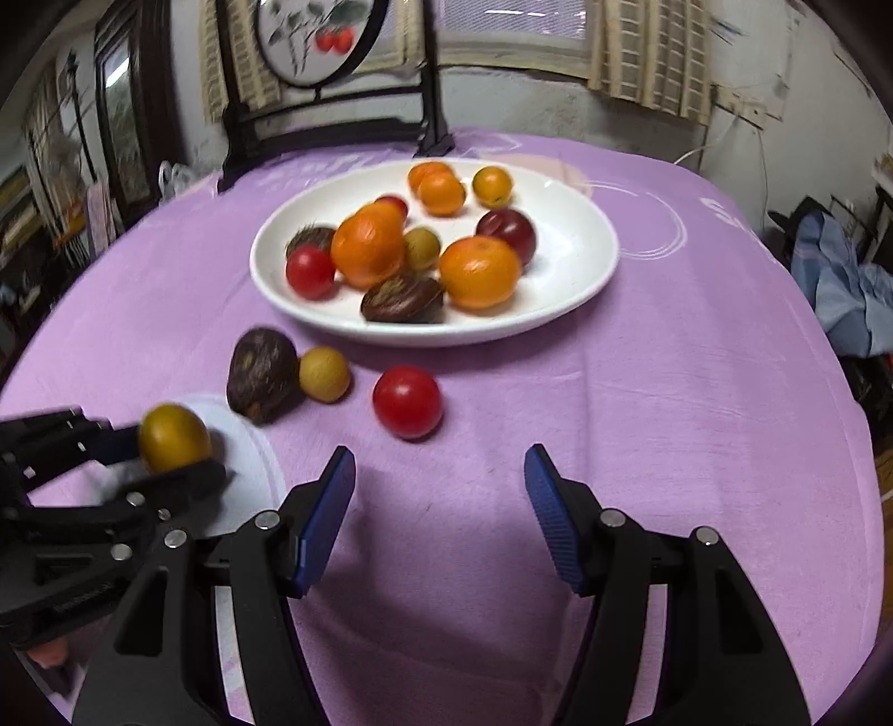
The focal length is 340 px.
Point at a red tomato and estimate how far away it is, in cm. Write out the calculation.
Pixel: (407, 404)
Endpoints: (381, 376), (433, 428)
Size in the image = √((433 - 381)² + (428 - 376)²) = 74 px
Actual size ≈ 3.0 cm
Distance = focal length · actual size / size in the image = 340 · 3.0 / 74 = 13.8 cm
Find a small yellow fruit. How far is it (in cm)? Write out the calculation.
Pixel: (323, 374)
Endpoints: (325, 346), (325, 402)
Size in the image = 402 - 346 = 56 px
Actual size ≈ 2.6 cm
Distance = focal length · actual size / size in the image = 340 · 2.6 / 56 = 15.8 cm
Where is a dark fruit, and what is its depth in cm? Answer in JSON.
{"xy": [507, 225], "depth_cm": 18.8}
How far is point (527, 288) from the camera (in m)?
0.201
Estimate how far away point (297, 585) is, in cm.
6.0
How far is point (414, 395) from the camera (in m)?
0.132
